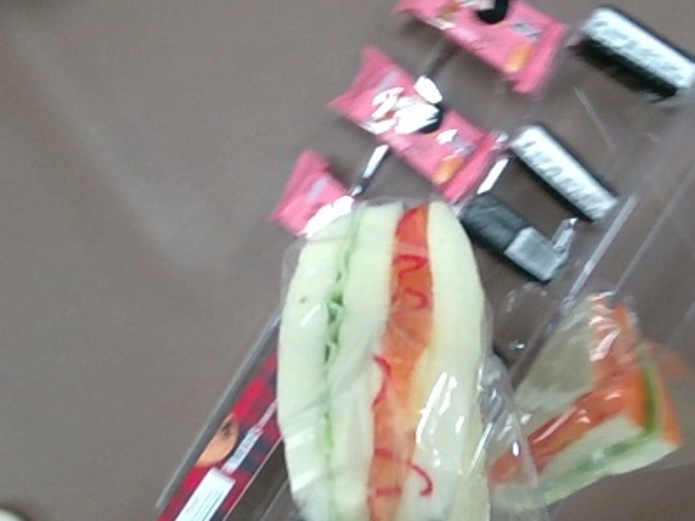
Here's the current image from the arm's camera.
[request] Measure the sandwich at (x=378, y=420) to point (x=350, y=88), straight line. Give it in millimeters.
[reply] ~463 millimeters
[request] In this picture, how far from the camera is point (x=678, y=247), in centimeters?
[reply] Close to 54.6 centimeters.
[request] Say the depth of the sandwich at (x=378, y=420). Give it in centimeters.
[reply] Maybe 14.5 centimeters.
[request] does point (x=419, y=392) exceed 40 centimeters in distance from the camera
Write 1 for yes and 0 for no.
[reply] 0
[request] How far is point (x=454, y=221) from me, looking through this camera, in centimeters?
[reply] Roughly 18.8 centimeters from the viewpoint.
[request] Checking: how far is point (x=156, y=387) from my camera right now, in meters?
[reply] I'd say 0.604 meters.
